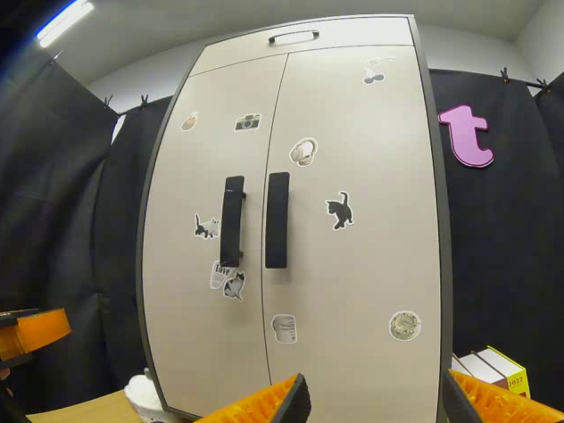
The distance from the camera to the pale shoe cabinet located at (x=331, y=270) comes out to 38.4 cm.
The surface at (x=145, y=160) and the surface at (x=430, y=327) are 124.5 cm apart.
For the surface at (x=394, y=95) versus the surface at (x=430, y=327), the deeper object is the surface at (x=394, y=95).
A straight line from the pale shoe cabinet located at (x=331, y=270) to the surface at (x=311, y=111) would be 29.8 cm long.
